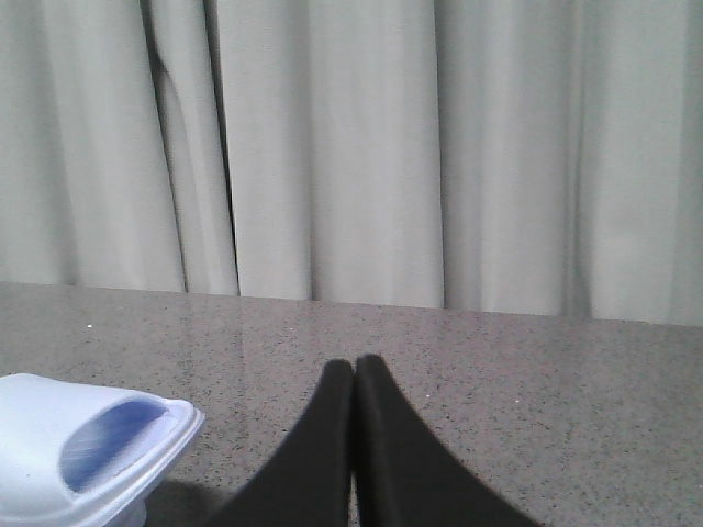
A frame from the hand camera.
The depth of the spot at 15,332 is 0.60 meters.
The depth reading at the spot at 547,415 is 0.43 meters.
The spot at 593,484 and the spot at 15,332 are 0.59 meters apart.
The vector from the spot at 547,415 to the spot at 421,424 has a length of 0.38 meters.
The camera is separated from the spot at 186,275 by 0.73 meters.
